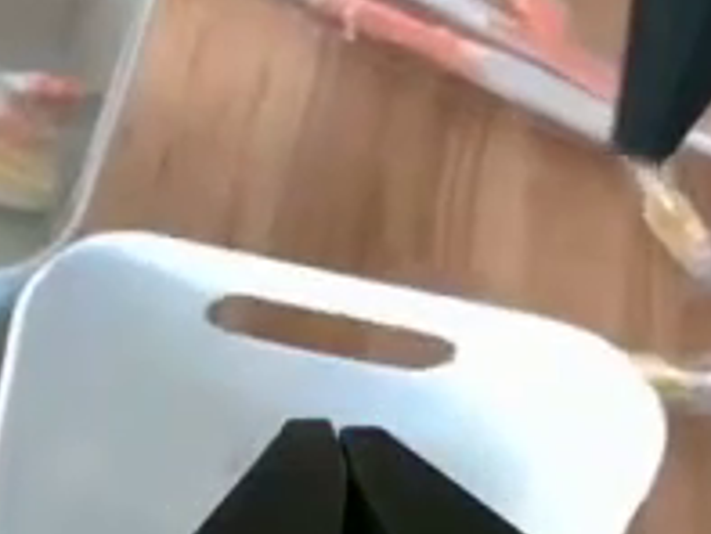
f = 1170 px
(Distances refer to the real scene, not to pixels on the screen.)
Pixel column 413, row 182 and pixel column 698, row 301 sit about 98mm from each other.
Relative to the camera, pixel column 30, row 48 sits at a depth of 310mm.
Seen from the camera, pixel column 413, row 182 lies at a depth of 366mm.
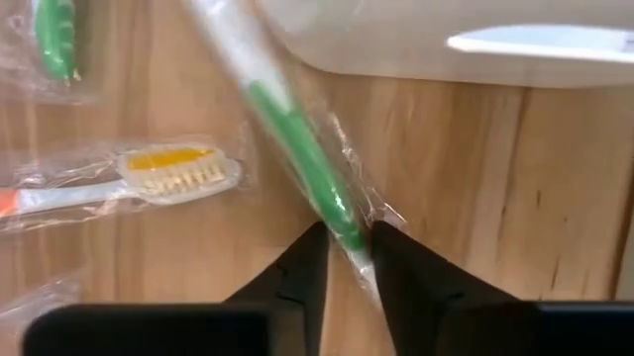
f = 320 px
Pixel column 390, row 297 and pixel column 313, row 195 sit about 35mm from each other.
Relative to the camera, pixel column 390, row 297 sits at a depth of 87mm.
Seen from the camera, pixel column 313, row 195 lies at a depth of 94mm.
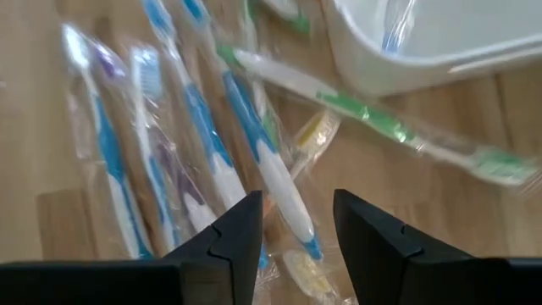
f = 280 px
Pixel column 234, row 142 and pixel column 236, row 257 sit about 117mm from each other.
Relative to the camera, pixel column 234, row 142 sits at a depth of 173mm.
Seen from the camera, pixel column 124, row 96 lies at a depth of 179mm.
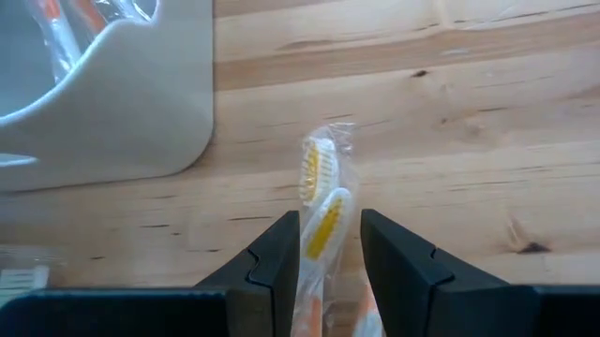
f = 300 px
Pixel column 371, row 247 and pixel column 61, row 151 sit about 98mm from each other.
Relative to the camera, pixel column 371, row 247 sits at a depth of 91mm.
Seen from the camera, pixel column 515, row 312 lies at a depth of 38mm.
